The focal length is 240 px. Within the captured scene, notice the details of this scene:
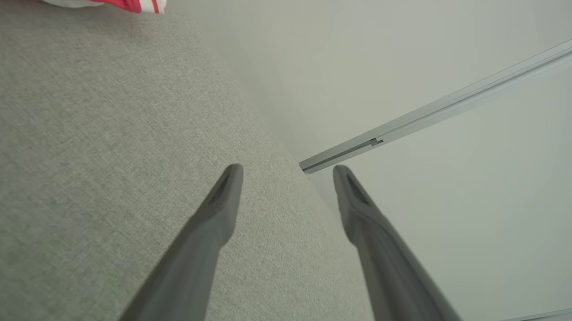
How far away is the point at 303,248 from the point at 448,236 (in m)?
0.773

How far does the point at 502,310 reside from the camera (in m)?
0.942

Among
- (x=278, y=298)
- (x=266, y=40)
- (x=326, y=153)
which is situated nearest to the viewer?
(x=278, y=298)

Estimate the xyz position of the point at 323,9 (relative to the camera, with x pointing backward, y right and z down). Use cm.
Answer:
(-56.5, 9.1, -36.6)

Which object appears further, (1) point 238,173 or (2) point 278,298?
(2) point 278,298

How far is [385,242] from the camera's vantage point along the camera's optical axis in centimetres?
6.8

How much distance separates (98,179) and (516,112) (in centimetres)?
88.2

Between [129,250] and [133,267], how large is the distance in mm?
10

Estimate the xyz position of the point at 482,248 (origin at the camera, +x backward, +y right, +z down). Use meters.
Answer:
(-0.824, 0.706, 0.319)

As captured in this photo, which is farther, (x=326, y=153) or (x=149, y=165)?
(x=326, y=153)

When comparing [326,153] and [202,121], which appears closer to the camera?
[202,121]

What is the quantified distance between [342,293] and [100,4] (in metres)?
0.449

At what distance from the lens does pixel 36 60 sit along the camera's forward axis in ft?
0.479

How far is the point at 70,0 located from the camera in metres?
0.166

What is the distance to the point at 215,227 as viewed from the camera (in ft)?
0.255

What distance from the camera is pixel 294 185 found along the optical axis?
0.388 meters

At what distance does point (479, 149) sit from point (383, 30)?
1.475 feet

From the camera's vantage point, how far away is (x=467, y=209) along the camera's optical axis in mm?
769

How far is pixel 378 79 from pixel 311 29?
217 millimetres

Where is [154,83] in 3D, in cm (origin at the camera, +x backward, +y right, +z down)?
(-22.2, -12.1, -7.1)

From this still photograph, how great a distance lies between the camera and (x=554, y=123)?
59.3cm

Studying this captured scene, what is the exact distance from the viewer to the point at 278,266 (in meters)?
0.263

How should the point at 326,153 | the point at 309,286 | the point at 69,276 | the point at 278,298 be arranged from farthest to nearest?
the point at 326,153 > the point at 309,286 > the point at 278,298 > the point at 69,276
